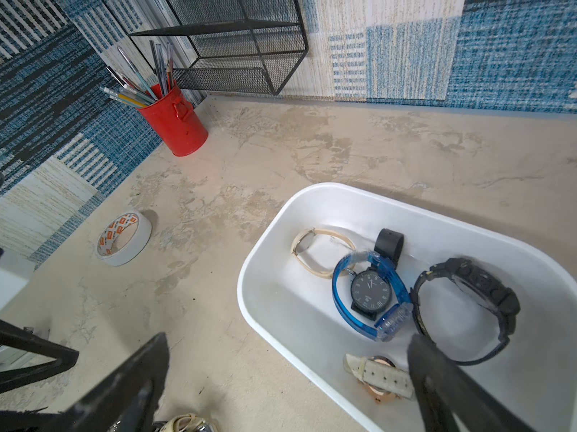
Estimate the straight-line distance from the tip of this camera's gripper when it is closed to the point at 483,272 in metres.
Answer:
0.185

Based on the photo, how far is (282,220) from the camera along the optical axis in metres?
0.279

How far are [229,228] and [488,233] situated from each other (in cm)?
31.3

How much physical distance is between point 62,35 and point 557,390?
827 mm

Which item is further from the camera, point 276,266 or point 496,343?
point 276,266

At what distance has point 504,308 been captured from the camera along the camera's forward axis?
0.607 ft

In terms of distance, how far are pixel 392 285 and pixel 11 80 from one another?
71.5 cm

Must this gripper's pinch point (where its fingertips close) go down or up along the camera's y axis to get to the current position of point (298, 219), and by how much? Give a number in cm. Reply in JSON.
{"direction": "up", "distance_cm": 4.7}

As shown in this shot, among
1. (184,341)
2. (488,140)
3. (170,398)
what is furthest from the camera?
(488,140)

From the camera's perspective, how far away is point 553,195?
26.4 cm

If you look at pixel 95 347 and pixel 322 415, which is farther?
pixel 95 347

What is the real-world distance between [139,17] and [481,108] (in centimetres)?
74.3

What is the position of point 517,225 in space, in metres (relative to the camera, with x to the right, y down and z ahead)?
(0.244, 0.009, 0.258)

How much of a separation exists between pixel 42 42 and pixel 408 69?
680 millimetres

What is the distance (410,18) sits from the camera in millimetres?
352

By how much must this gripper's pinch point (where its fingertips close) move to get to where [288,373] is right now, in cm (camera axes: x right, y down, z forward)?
(-0.1, 10.0, 15.3)

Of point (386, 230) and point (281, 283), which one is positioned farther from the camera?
point (281, 283)

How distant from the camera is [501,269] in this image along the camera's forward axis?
0.204 meters

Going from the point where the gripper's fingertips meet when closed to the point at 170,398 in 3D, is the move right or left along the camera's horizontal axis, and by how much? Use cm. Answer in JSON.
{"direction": "left", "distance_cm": 13.1}

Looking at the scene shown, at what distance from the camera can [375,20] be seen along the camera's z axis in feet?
1.230

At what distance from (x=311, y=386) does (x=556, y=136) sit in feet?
1.315

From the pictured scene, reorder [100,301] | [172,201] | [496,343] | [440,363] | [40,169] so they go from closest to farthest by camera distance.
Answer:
[440,363] < [496,343] < [100,301] < [172,201] < [40,169]

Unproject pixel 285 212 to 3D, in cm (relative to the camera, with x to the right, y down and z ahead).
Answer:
(-0.4, -0.4, 27.8)

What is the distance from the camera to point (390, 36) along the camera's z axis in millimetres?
380

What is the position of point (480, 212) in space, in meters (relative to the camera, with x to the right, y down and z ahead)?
(0.220, -0.004, 0.278)

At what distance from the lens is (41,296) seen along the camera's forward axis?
1.411ft

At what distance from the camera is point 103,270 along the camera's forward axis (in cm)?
41.6
